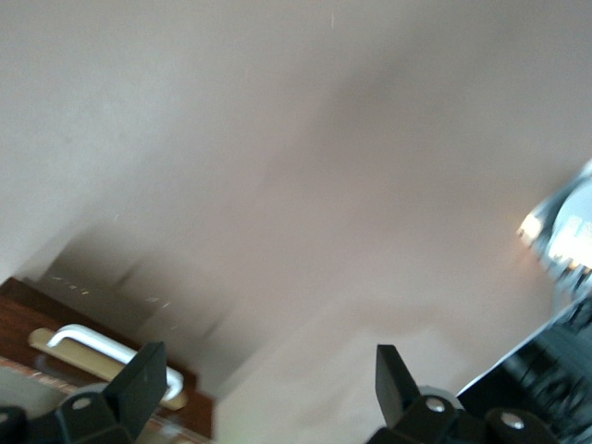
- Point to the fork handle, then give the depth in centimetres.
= not in this picture
- How far off is the spot at (503, 240) from whoever took this picture? Report lengths in centimetres.
= 65.2
- Locate a white handle with one point.
= (111, 351)
- Compute the depth of the spot at (98, 303) in camera coordinates. Report lengths in centimetres.
= 57.0
